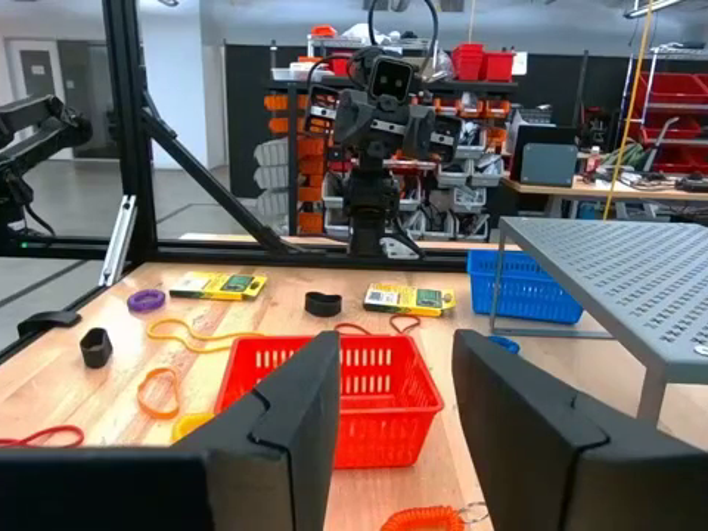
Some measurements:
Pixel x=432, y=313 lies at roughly 601 mm from the camera.
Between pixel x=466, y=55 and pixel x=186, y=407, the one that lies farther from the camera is pixel x=466, y=55.
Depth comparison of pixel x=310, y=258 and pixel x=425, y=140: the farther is pixel x=310, y=258.
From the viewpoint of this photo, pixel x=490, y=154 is 2243 mm away.
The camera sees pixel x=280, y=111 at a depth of 2792 mm.
